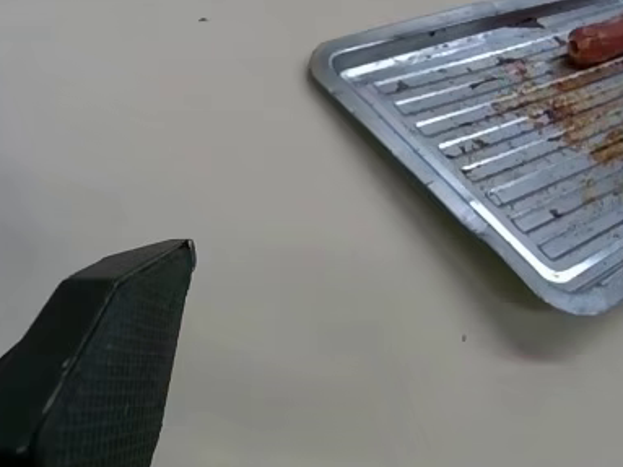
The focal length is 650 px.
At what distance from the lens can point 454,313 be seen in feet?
0.616

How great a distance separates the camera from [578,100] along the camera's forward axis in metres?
0.271

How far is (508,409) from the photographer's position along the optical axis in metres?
0.171

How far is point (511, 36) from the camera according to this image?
0.289 metres

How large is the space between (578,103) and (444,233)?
11.0 cm

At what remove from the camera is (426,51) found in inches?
10.44

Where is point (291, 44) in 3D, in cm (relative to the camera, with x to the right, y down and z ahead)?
(-0.7, -7.3, 24.8)

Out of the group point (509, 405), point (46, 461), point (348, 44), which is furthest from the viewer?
point (348, 44)

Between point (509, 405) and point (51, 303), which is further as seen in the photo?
point (509, 405)

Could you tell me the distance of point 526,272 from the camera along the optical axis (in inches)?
7.64

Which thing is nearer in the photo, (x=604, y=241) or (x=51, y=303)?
(x=51, y=303)

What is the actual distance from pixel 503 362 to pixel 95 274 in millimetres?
132

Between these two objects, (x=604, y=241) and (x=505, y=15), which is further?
(x=505, y=15)

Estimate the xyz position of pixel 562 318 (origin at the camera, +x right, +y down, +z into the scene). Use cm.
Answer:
(7.8, 2.7, 19.5)

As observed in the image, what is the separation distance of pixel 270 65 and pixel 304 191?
6.0 cm

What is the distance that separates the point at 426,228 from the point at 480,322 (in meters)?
0.037

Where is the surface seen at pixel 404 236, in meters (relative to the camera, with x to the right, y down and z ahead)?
(0.030, 0.001, 0.203)

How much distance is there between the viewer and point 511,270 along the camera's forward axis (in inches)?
8.03

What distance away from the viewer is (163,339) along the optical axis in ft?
0.290

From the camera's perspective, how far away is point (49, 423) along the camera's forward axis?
60 millimetres

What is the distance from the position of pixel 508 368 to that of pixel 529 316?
2.3 cm

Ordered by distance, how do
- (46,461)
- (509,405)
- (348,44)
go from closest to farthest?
(46,461), (509,405), (348,44)
